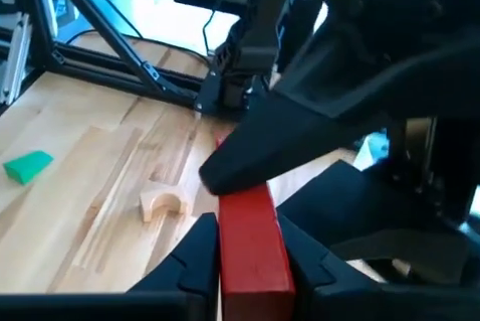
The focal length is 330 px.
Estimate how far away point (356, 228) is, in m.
0.119
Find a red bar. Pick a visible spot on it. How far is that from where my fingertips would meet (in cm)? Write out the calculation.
Where the fingertips would meet: at (239, 226), depth ≈ 10.9 cm
Red bar: at (258, 290), depth ≈ 6.7 cm
Ahead = object depth - fingertip depth = 6.7 - 10.9 = -4.2 cm
Right of the fingertips ≈ 0.0 cm
Down from the fingertips ≈ 0.6 cm
Straight-line distance = √(ahead² + right² + down²) = √((-4.2)² + 0.0² + 0.6²) = 4.2 cm
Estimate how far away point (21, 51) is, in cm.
54.8
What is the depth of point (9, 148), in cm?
49.1
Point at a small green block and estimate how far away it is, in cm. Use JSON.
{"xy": [22, 168], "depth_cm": 45.3}
